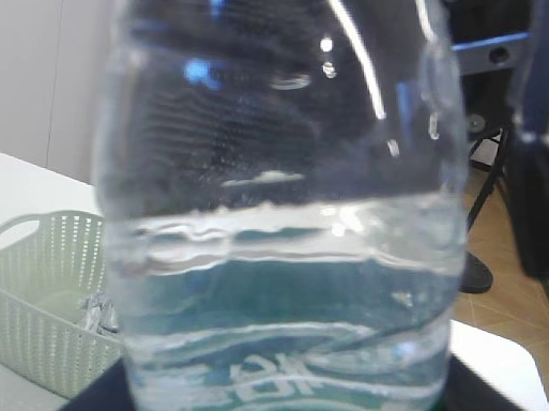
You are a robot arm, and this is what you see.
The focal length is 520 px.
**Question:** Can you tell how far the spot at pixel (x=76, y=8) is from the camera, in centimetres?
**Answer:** 156.7 cm

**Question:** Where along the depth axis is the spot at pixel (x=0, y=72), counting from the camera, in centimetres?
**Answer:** 136.6 cm

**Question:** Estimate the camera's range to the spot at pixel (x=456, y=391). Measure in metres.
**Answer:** 0.083 m

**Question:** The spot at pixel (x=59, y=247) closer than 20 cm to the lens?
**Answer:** No

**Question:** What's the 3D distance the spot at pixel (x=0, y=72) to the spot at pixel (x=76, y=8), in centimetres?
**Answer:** 33.4 cm

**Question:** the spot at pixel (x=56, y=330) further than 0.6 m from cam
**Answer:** No

